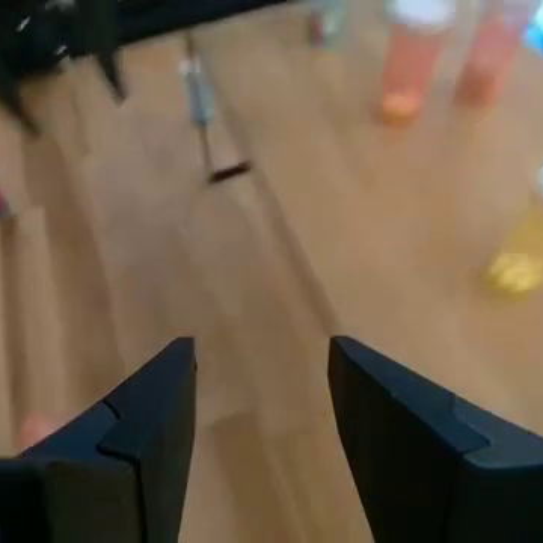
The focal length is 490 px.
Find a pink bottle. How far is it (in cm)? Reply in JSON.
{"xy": [477, 70], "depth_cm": 26.6}
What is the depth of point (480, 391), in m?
0.19
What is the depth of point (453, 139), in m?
0.27
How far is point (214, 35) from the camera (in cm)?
33.7
